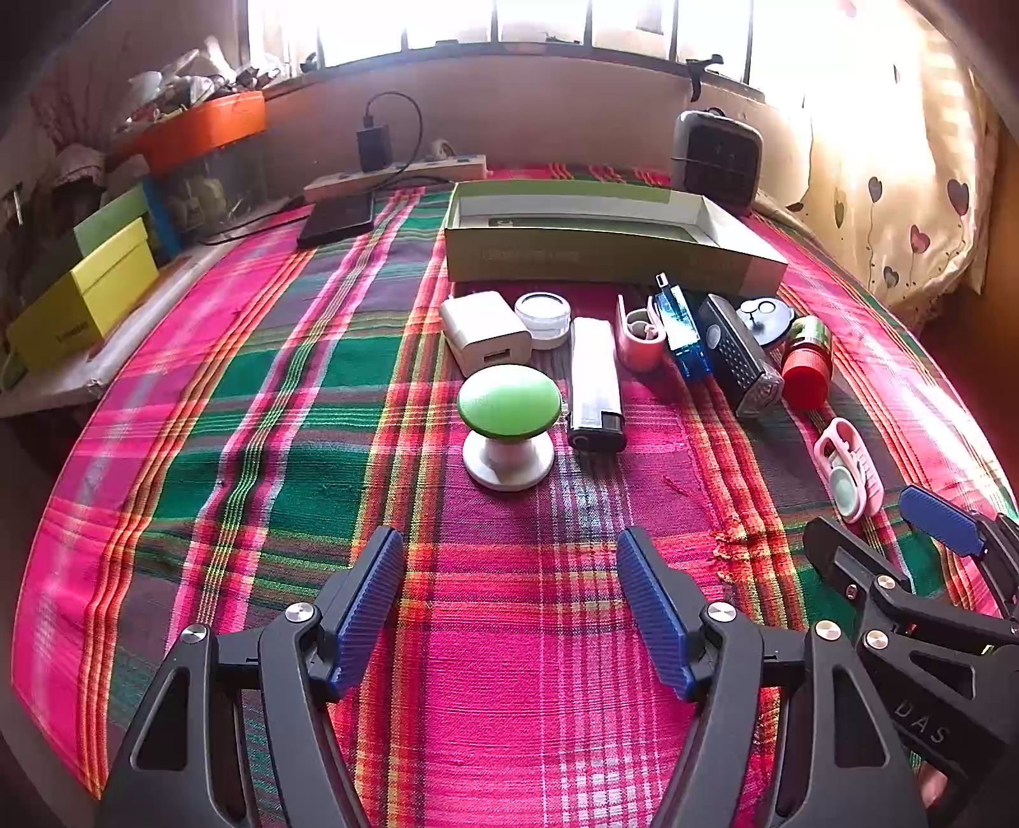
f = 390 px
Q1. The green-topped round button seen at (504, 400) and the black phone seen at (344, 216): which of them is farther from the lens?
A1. the black phone

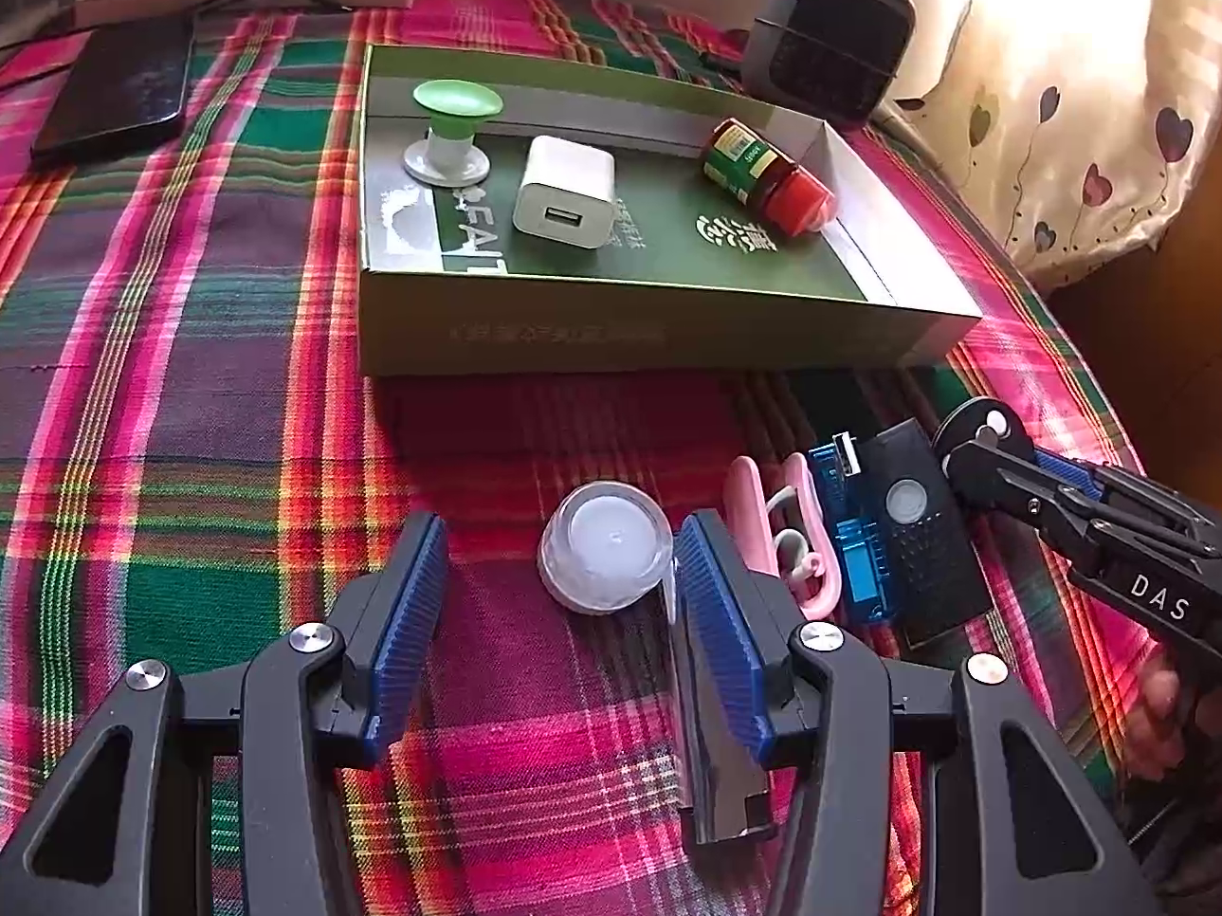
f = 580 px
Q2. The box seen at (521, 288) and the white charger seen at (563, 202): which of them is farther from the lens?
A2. the white charger

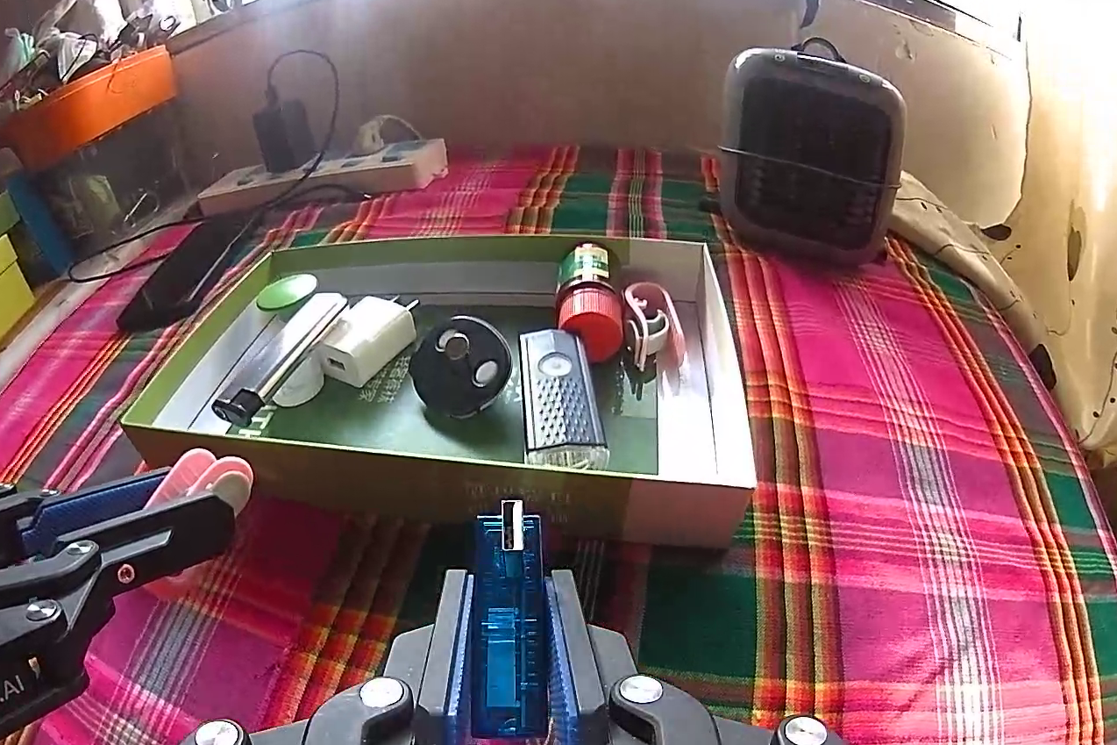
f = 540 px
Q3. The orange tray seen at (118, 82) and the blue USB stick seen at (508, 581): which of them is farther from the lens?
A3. the orange tray

